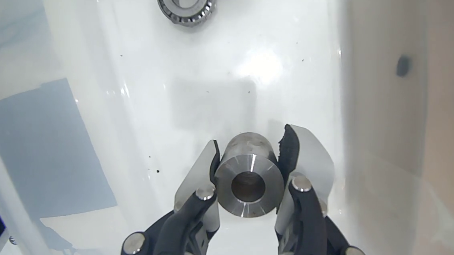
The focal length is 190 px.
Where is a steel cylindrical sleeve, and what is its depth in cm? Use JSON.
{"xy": [250, 183], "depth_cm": 10.4}
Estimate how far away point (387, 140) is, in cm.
10.8
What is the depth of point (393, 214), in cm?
11.2
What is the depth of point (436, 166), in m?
0.08
